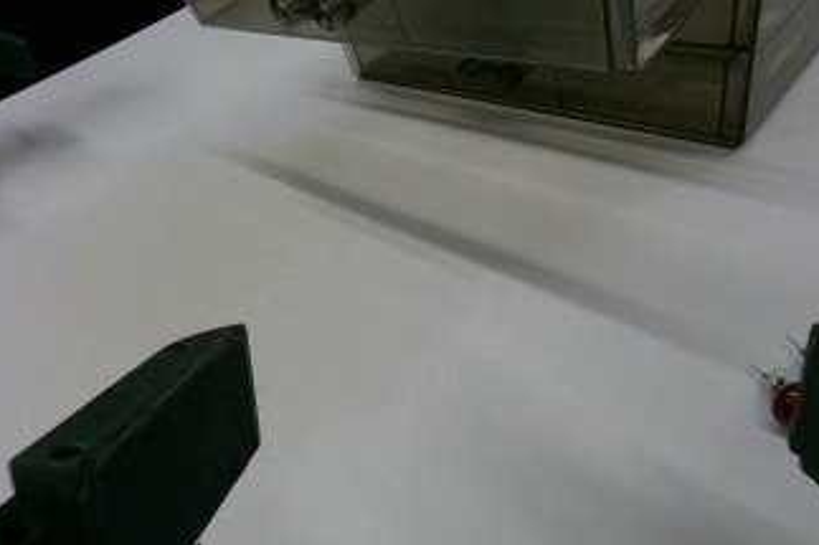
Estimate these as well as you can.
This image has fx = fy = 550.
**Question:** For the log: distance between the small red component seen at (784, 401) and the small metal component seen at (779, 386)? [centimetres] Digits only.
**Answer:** 0.4

